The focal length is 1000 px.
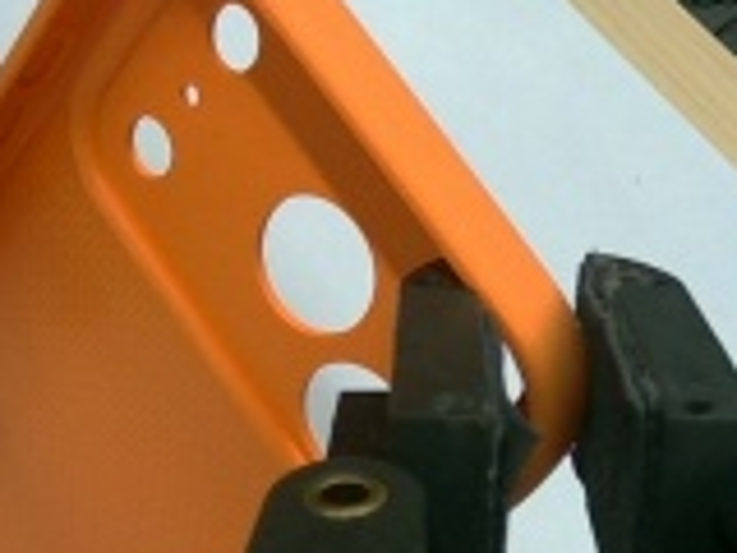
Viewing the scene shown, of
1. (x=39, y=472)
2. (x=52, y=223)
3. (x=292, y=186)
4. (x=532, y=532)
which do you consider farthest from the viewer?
(x=532, y=532)

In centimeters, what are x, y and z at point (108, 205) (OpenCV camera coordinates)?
(-2.9, -0.8, 11.6)

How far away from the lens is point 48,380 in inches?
5.45

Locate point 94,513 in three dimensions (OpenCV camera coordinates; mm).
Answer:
(-39, 34, 145)

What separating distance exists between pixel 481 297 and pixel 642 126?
326 mm

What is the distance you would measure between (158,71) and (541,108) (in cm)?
29.4

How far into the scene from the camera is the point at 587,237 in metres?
0.35

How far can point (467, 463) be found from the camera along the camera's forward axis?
0.240 feet

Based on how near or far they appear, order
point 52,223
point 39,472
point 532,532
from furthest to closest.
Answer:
point 532,532 → point 39,472 → point 52,223

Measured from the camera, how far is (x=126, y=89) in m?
0.11

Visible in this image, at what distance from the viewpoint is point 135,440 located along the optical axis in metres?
0.13

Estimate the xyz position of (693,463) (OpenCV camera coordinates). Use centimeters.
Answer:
(2.4, 1.4, 7.2)

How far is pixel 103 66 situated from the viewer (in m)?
0.11

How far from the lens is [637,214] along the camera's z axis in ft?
1.18

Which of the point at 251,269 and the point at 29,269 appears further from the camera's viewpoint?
the point at 29,269

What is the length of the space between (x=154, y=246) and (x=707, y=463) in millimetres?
68

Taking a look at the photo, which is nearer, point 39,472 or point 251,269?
point 251,269

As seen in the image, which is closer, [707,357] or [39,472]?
[707,357]

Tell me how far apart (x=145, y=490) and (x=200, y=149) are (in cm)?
5.2

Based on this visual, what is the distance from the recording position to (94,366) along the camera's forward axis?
13.0 centimetres

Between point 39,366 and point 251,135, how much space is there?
5.6 centimetres

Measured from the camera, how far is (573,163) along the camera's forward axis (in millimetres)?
367
